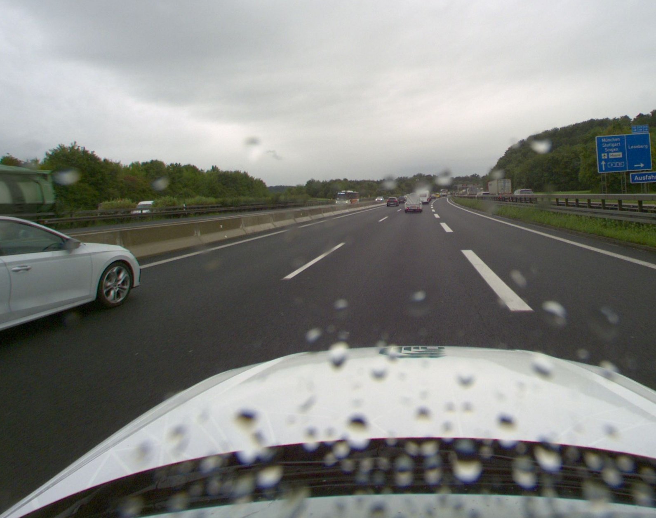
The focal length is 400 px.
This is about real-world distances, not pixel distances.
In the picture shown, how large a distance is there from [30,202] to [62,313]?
637 inches

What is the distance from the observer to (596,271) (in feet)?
23.3

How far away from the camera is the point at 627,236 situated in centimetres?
1062

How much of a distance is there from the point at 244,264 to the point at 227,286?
2.38 m

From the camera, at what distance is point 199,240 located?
49.0 ft

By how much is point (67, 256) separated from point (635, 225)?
1410 cm

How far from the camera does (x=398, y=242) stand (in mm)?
13391

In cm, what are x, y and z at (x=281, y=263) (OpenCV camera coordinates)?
(-100, 6, 1005)

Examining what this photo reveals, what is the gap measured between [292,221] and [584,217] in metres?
15.9

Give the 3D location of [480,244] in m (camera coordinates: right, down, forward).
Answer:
(4.77, -0.37, 11.92)

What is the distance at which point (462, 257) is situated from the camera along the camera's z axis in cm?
963

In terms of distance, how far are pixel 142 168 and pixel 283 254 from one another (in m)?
81.8

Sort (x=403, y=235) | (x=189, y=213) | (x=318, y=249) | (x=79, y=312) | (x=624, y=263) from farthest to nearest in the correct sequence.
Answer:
(x=189, y=213), (x=403, y=235), (x=318, y=249), (x=624, y=263), (x=79, y=312)

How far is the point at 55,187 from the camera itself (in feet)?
65.9

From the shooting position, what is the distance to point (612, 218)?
40.7 feet

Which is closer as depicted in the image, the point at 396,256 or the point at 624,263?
the point at 624,263

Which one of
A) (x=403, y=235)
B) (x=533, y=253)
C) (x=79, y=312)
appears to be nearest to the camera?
(x=79, y=312)

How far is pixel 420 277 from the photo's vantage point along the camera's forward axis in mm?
7445

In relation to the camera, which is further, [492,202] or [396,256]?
[492,202]

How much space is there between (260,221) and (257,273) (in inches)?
460

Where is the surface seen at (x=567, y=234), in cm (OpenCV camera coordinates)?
(923, -81, 1402)

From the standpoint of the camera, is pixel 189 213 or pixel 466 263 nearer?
pixel 466 263

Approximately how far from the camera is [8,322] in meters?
5.23
